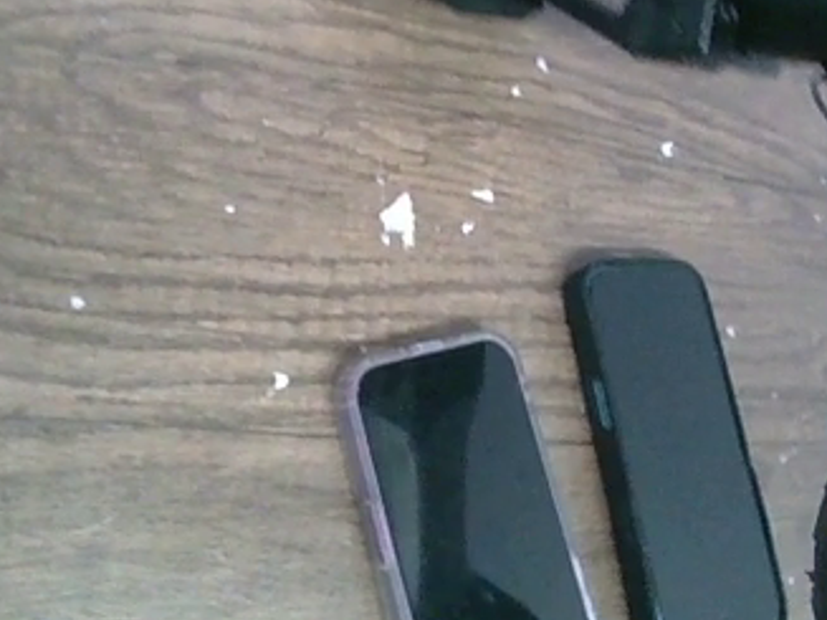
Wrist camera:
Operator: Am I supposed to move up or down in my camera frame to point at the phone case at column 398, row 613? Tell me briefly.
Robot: Go down.
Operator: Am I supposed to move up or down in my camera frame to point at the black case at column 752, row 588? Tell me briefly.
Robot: Go down.
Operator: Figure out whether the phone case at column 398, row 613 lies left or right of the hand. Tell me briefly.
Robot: It's right for the phone case at column 398, row 613.
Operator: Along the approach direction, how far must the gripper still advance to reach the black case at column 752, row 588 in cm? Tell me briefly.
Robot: Approx. 20.5 cm.
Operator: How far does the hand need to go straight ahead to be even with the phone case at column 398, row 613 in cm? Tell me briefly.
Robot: 14.4 cm ahead.
